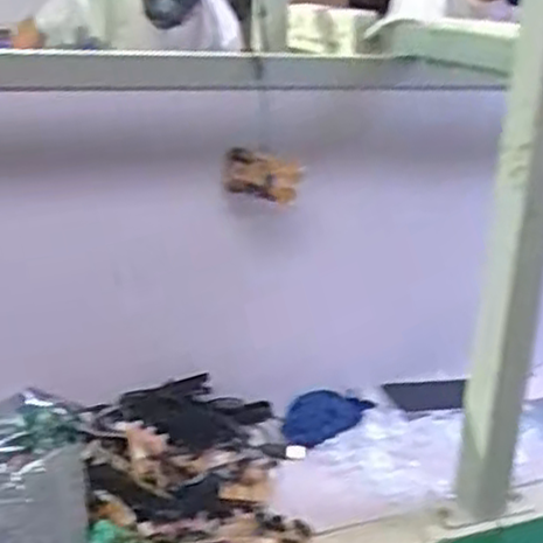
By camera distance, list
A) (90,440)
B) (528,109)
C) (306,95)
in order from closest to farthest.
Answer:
(528,109) → (90,440) → (306,95)

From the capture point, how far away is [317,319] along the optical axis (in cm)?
101.7

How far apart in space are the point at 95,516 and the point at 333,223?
15.86 inches

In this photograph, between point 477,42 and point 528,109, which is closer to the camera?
point 528,109

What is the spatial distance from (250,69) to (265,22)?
0.327 meters

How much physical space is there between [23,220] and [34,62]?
14.9 centimetres

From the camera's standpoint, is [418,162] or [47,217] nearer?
[47,217]

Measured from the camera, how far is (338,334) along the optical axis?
1037 millimetres

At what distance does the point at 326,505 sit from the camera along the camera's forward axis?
84.6 centimetres

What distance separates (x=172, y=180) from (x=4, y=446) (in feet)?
1.042

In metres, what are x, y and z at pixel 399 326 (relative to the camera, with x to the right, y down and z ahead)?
(0.158, 0.067, 1.050)

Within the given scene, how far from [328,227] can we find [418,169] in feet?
0.377

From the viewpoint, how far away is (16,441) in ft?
2.818

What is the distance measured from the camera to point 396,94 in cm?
93.0

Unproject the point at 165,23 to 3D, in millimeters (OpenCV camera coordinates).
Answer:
(-318, -741, 2585)

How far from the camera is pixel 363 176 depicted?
0.922 m

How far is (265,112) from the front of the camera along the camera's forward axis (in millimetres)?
900

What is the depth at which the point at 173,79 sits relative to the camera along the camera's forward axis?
871mm

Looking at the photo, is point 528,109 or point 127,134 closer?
point 528,109

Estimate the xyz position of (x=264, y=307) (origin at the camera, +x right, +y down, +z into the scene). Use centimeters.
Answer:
(-0.8, 4.2, 98.7)

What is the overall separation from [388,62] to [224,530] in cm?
52.9

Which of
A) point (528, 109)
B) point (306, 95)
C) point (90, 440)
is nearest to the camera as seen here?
point (528, 109)

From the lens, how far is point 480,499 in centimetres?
81.8
